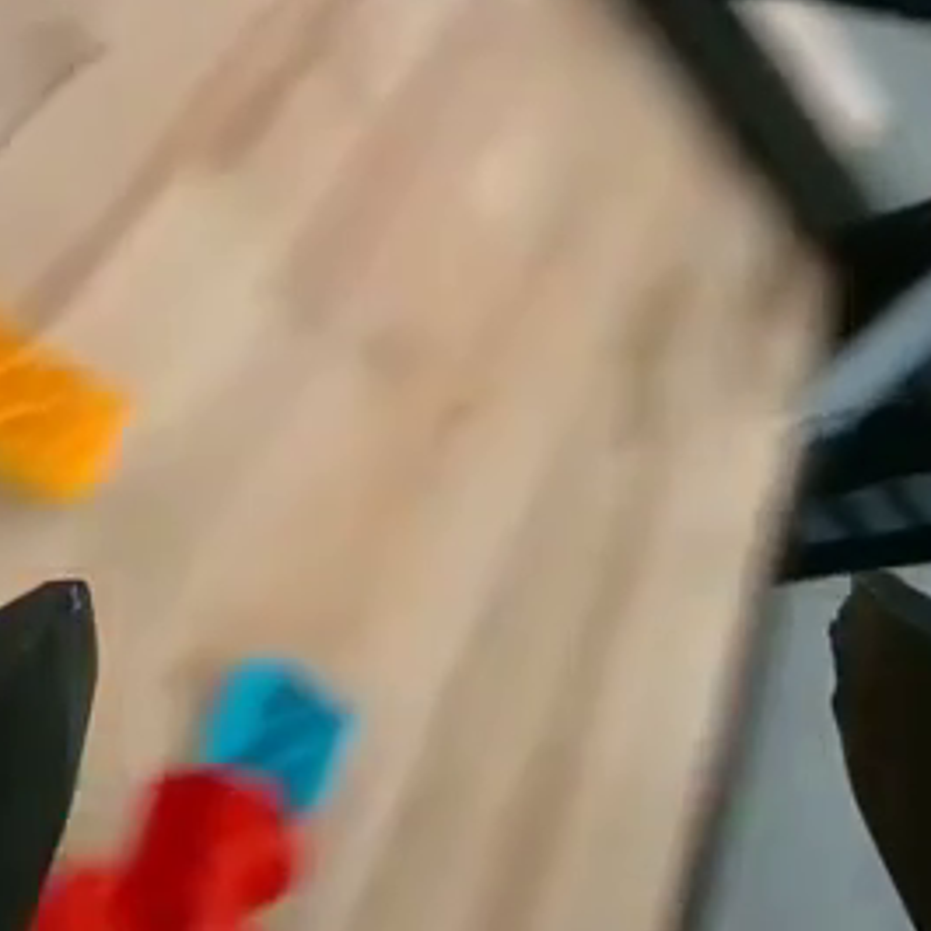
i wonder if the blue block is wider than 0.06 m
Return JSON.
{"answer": false}
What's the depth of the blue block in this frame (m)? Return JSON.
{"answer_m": 0.313}
